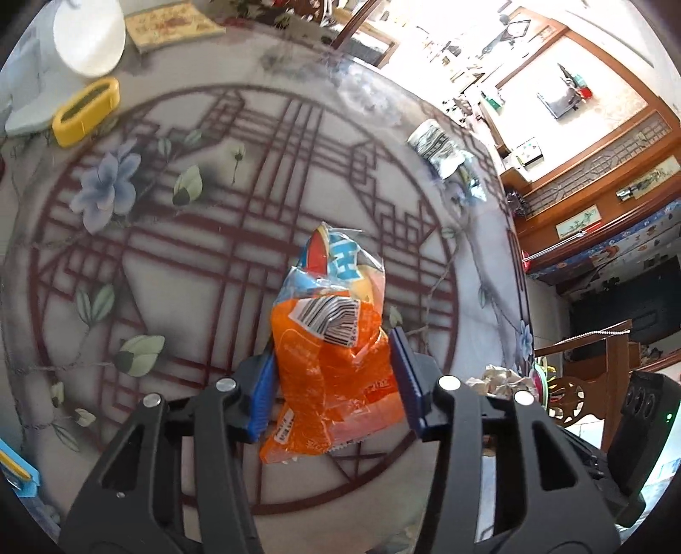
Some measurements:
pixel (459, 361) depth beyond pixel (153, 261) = 0.1 m
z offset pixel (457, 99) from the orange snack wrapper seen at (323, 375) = 2.4 m
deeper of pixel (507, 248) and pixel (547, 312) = pixel (547, 312)
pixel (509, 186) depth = 2.2 m
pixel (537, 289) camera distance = 2.1 m
